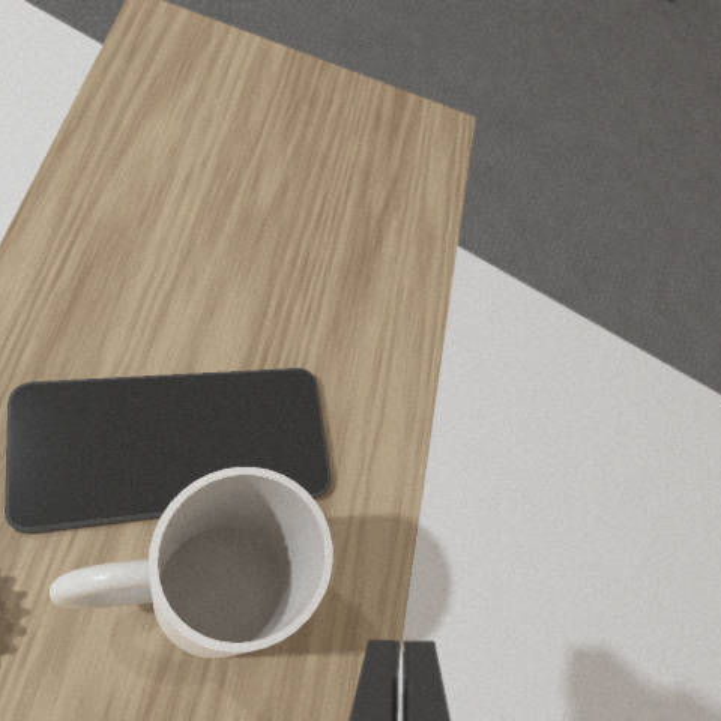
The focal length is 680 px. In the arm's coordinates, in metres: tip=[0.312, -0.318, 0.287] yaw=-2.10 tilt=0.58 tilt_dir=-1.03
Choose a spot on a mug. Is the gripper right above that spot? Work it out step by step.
Mug: pixel (221, 565)
Going straight down, the gripper lands at: (283, 678)
Error right in the image ≈ -0.037 m
Error up in the image ≈ 0.051 m
Image right, in the arm's axes = (cos(yaw), sin(yaw)) = (cos(-2.10), sin(-2.10)) = (-0.505, -0.863)
Image up, in the arm's axes = (-sin(yaw), cos(yaw)) = (0.863, -0.505)
Move = error right × image right + error up × image up = -0.037 × (-0.505, -0.863) + 0.051 × (0.863, -0.505) = (0.063, 0.006) m
Goal = tip + move = (0.312, -0.318) + (0.063, 0.006) = (0.375, -0.312) m
Distance to move = √(0.063² + 0.006²) = 0.063 m
Lined up (within 0.02 m)? 0.063 ≥ 0.02, so no
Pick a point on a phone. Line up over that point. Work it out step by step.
Phone: pixel (153, 442)
Going straight down, the gripper lands at: (283, 678)
Error right in the image ≈ -0.079 m
Error up in the image ≈ 0.110 m
Image right, in the arm's axes = (cos(yaw), sin(yaw)) = (cos(-2.10), sin(-2.10)) = (-0.505, -0.863)
Image up, in the arm's axes = (-sin(yaw), cos(yaw)) = (0.863, -0.505)
Move = error right × image right + error up × image up = -0.079 × (-0.505, -0.863) + 0.110 × (0.863, -0.505) = (0.135, 0.013) m
Goal = tip + move = (0.312, -0.318) + (0.135, 0.013) = (0.447, -0.305) m
Distance to move = √(0.135² + 0.013²) = 0.136 m
Already lined up (within 0.02 m)? 0.136 ≥ 0.02, so no
